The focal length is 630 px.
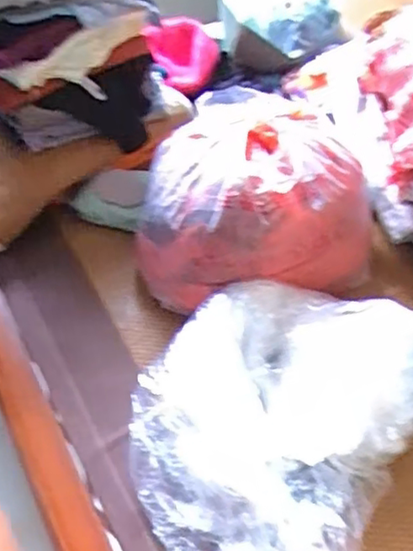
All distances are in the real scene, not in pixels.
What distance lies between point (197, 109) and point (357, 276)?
443 mm

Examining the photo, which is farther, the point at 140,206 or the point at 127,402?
the point at 140,206

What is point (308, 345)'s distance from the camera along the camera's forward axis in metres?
0.924

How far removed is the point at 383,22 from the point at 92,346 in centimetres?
85.8

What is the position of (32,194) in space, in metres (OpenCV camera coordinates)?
(-0.326, -0.152, 1.210)

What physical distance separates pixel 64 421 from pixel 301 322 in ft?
1.291

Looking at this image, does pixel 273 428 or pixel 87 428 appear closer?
pixel 273 428

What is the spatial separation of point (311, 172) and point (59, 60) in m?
0.475

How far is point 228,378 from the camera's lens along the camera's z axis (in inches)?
34.60

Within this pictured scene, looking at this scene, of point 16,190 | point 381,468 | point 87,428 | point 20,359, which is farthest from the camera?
point 16,190

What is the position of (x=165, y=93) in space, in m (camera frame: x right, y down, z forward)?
(-0.084, -0.374, 1.304)

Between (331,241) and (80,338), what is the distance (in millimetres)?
446

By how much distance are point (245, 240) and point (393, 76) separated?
40.2 centimetres

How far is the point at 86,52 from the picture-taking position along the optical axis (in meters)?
1.139

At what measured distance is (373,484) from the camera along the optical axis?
0.851m

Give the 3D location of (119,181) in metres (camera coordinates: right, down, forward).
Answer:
(-0.170, -0.184, 1.243)

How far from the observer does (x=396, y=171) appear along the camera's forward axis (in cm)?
101.8

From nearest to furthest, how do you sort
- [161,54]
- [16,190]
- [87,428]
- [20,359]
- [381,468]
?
[381,468] → [87,428] → [20,359] → [16,190] → [161,54]

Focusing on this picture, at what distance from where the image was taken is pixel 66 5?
1123 mm

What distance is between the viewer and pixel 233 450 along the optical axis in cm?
84.3

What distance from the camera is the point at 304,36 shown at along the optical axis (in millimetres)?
1463

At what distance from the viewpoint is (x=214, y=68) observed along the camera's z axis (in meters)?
1.504

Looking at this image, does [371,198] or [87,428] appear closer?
[87,428]
